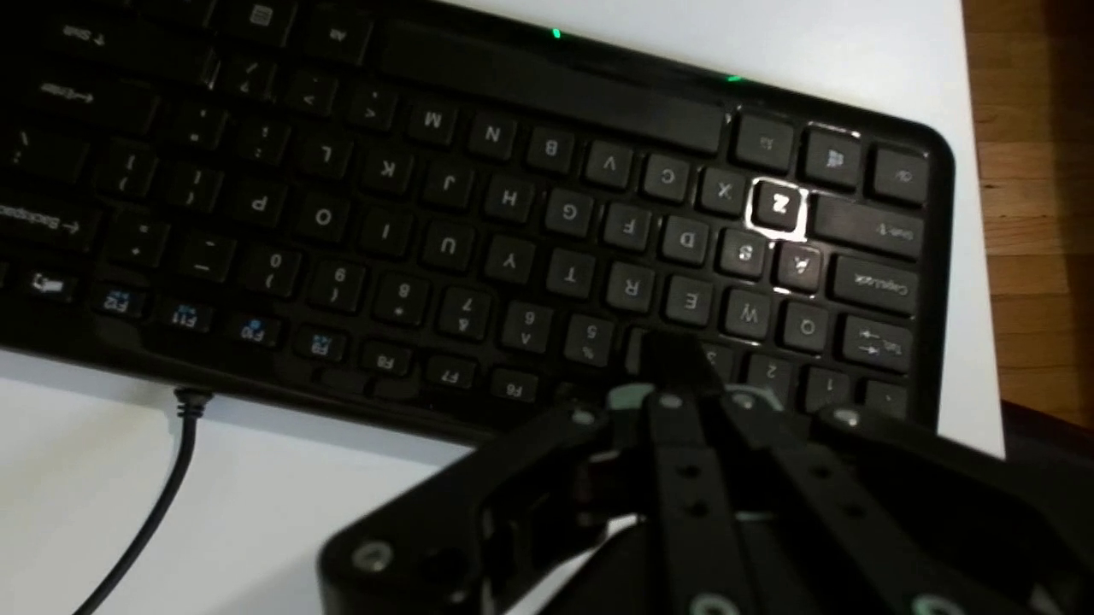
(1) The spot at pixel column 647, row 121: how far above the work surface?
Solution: approximately 1.7 cm
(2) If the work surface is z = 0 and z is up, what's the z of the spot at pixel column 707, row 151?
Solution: approximately 1.7 cm
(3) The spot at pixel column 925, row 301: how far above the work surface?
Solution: approximately 1.6 cm
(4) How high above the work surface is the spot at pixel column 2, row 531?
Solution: approximately 0.0 cm
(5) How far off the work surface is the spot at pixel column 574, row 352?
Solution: approximately 2.3 cm
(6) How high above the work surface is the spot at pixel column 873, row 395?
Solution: approximately 2.2 cm
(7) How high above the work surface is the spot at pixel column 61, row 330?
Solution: approximately 2.1 cm
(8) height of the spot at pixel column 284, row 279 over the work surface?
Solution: approximately 2.2 cm
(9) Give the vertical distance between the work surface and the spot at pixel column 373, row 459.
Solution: approximately 0.0 cm
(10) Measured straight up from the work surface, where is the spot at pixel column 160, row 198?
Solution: approximately 1.9 cm
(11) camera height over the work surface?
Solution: approximately 20.8 cm
